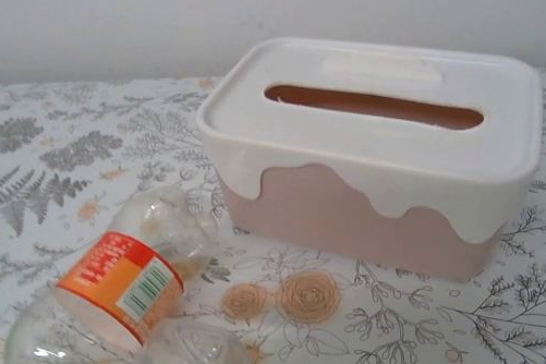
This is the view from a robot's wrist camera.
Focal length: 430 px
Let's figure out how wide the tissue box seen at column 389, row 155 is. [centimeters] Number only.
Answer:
17.3
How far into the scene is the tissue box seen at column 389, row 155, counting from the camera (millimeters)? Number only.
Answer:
219
